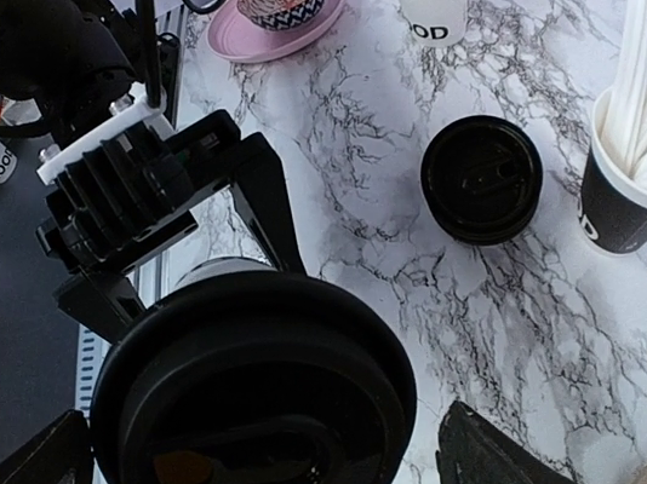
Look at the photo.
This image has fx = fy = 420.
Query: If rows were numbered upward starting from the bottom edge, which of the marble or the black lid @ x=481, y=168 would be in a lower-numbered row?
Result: the marble
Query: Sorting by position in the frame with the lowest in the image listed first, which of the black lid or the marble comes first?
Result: the marble
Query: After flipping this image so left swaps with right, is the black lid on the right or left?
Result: left
